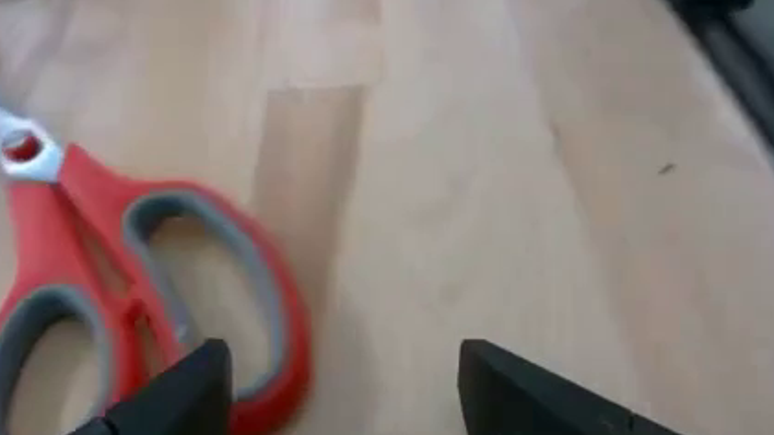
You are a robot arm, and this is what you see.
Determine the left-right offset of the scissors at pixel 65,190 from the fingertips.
Looks like 7.5cm to the left.
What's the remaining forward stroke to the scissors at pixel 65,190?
6.4cm in the pointing direction.
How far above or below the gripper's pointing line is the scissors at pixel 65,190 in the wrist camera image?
Go 1.9cm up.
